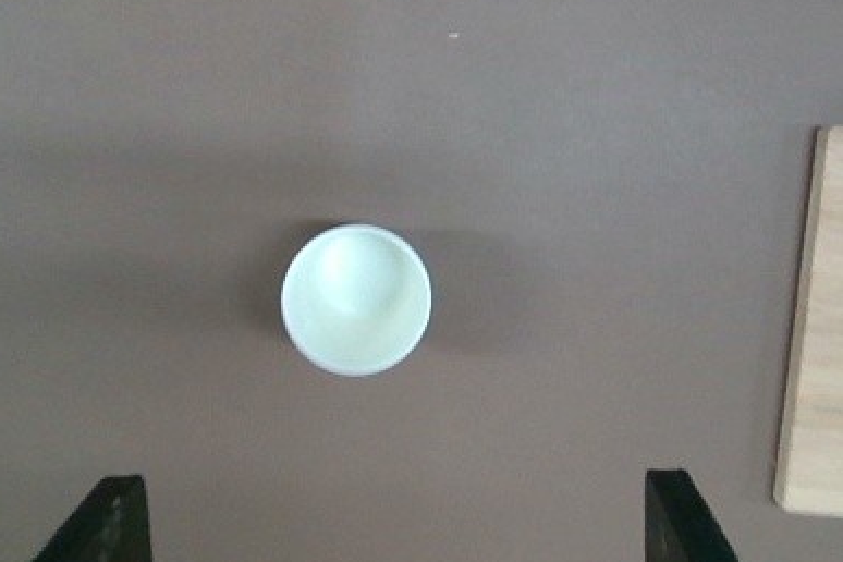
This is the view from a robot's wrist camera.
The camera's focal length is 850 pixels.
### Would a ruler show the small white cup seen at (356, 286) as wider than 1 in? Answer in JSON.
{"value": true}

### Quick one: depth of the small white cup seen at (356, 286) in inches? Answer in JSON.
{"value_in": 17.1}

